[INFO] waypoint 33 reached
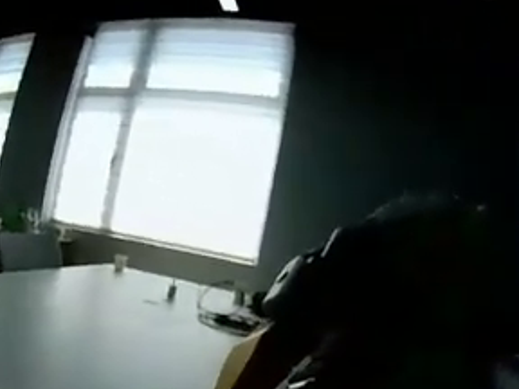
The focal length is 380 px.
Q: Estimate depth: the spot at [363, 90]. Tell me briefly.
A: The spot at [363, 90] is at a depth of 253 cm.
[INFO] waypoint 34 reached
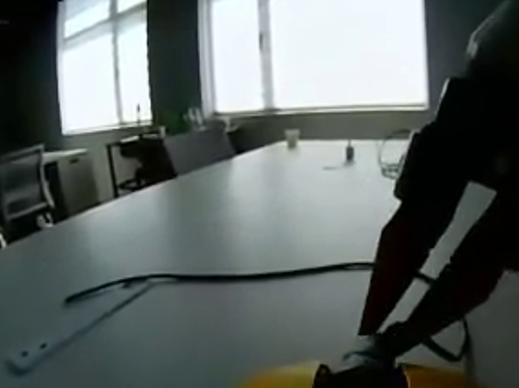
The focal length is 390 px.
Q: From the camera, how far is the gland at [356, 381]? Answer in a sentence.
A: The gland at [356, 381] appears at a camera distance of 11 cm.
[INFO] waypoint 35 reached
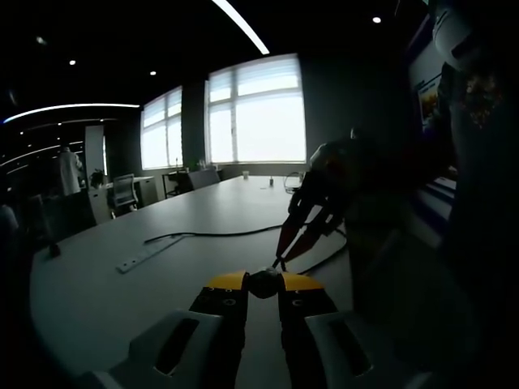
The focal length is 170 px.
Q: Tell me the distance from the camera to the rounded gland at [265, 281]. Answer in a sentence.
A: Measured from the camera, the rounded gland at [265, 281] is 11 cm away.
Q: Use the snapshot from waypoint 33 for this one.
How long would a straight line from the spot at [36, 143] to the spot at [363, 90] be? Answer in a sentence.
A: The direct distance between the spot at [36, 143] and the spot at [363, 90] works out to 270 cm.
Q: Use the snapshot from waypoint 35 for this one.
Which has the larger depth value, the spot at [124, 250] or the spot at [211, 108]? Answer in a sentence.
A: For the spot at [124, 250] versus the spot at [211, 108], the deeper object is the spot at [211, 108].
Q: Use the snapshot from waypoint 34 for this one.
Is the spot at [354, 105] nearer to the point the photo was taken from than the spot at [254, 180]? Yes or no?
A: no
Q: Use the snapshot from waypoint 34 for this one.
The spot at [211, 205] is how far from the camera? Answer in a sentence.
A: From the lens, the spot at [211, 205] is about 108 cm away.
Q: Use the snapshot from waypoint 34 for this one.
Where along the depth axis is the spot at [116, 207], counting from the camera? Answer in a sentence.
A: The distance from the camera to the spot at [116, 207] comes out to 120 cm.
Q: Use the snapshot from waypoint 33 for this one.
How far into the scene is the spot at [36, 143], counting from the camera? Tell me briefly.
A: The scene depth at the spot at [36, 143] is 299 cm.
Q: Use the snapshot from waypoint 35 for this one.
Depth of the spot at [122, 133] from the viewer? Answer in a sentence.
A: In camera coordinates, the spot at [122, 133] has a depth of 409 cm.
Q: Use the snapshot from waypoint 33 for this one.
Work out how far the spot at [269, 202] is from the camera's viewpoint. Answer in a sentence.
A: Looking through the camera, the spot at [269, 202] is about 253 cm away.
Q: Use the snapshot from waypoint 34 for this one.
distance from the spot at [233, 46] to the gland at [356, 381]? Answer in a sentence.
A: The spot at [233, 46] and the gland at [356, 381] are 316 cm apart.
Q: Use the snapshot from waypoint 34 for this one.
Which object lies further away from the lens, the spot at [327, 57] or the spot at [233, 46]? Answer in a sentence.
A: For the spot at [327, 57] versus the spot at [233, 46], the deeper object is the spot at [233, 46].
